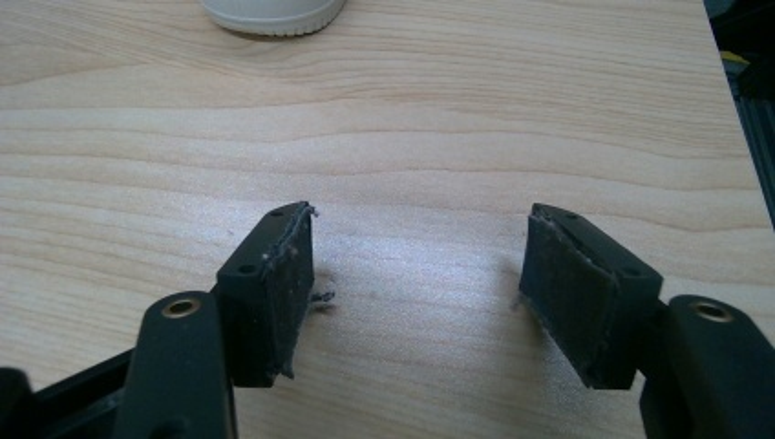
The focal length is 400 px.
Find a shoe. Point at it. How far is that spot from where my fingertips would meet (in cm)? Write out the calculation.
Where the fingertips would meet: pixel (418, 242), depth: about 11.2 cm
Shoe: pixel (291, 19), depth: about 14.8 cm
Ahead = object depth - fingertip depth = 14.8 - 11.2 = 3.6 cm
Right of the fingertips: about -4.5 cm
Down from the fingertips: about -8.1 cm
Straight-line distance = sqrt(ahead^2 + right^2 + down^2) = sqrt(3.6^2 + (-4.5)^2 + (-8.1)^2) = 9.9 cm
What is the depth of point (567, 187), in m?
0.122
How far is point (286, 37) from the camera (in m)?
0.156
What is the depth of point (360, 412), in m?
0.091
